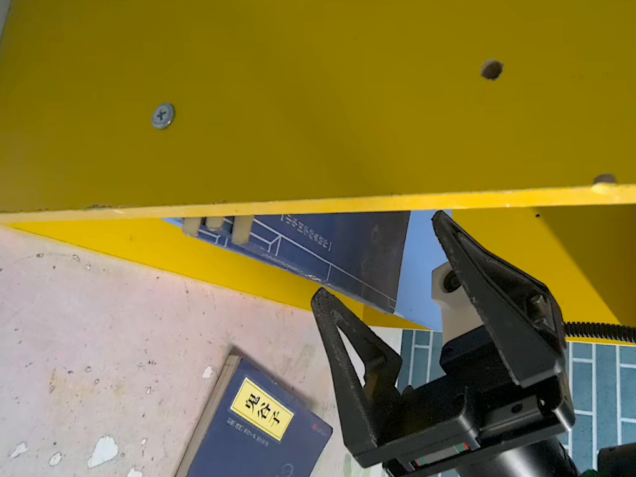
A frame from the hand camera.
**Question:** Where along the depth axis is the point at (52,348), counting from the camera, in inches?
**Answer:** 11.4 in

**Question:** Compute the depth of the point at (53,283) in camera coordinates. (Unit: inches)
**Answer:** 11.6 in

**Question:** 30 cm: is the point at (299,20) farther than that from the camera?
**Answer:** No

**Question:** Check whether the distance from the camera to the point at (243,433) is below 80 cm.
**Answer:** Yes

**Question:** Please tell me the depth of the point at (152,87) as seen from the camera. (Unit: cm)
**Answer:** 19.9 cm

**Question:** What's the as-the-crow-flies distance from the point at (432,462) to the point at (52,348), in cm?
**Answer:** 24.4 cm

